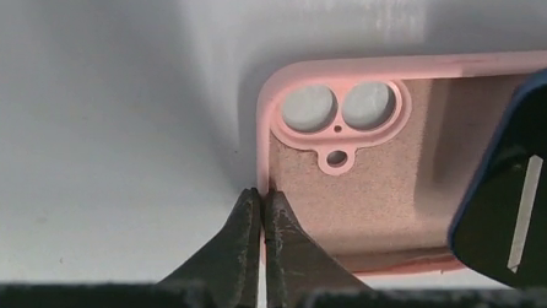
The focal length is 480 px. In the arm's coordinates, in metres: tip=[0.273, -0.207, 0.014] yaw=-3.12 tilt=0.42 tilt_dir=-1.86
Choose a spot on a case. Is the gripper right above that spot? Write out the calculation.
Case: at (376, 179)
Spot straight below the gripper: (259, 195)
Gap right in the picture ≈ 0.037 m
Gap up in the picture ≈ 0.005 m
Picture right, in the arm's axes = (cos(yaw), sin(yaw)) = (cos(-3.12), sin(-3.12)) = (-1.000, -0.022)
Picture up, in the arm's axes = (-sin(yaw), cos(yaw)) = (0.022, -1.000)
Move = gap right × picture right + gap up × picture up = 0.037 × (-1.000, -0.022) + 0.005 × (0.022, -1.000) = (-0.037, -0.006) m
Goal = tip + move = (0.273, -0.207) + (-0.037, -0.006) = (0.236, -0.213) m
Length of the move = √((-0.037)² + (-0.006)²) = 0.037 m
Lined up (within 0.02 m)? 0.037 ≥ 0.02, so no
